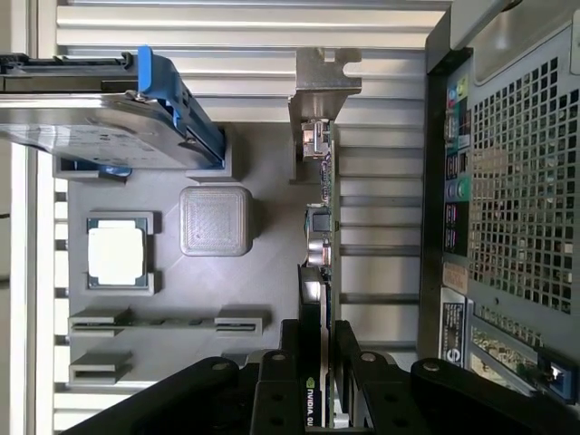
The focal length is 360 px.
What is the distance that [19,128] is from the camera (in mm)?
167

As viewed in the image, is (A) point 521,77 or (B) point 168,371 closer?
(A) point 521,77

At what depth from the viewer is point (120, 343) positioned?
286 millimetres

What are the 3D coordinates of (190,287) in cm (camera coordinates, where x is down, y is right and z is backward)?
(5.3, -7.9, -28.4)

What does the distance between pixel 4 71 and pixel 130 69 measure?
0.048m

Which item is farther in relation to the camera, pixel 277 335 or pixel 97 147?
pixel 277 335

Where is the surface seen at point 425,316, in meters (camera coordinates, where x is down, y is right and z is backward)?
(0.072, 0.102, -0.271)

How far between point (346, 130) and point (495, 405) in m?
0.230

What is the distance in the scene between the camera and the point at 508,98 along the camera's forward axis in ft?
0.618

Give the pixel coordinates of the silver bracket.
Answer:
[322, 82]

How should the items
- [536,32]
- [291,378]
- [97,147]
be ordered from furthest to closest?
[97,147] > [536,32] > [291,378]

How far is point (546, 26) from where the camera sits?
160mm

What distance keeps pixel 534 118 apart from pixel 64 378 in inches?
14.75

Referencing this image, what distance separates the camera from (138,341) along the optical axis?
0.937 ft

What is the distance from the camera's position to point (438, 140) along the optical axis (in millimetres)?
263

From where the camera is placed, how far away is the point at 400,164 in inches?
11.23

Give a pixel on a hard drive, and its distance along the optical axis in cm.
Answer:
(101, 119), 15.2 cm

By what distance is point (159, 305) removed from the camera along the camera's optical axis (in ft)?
0.934

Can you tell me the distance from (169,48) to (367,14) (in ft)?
0.526
